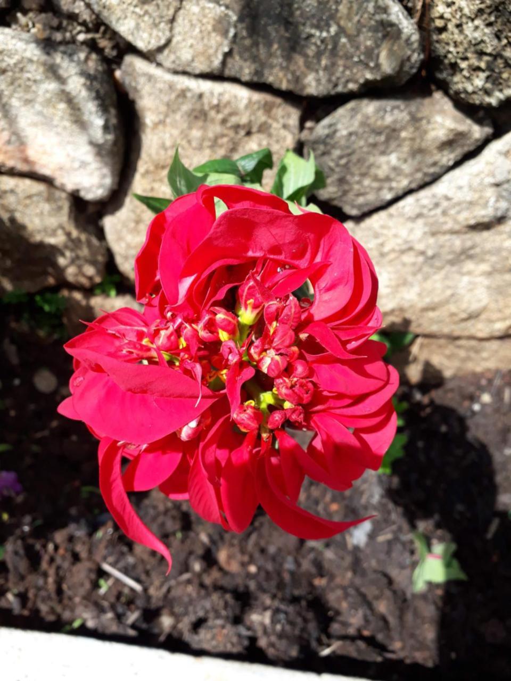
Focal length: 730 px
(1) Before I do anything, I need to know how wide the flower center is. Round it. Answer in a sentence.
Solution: That'd be about 4 in.
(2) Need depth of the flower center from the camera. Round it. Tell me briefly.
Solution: 17 in.
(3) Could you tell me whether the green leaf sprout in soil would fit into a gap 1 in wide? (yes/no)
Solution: No
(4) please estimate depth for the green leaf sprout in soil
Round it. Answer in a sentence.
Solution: It's about 31 in away.
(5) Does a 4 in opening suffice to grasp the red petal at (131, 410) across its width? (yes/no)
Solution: Yes
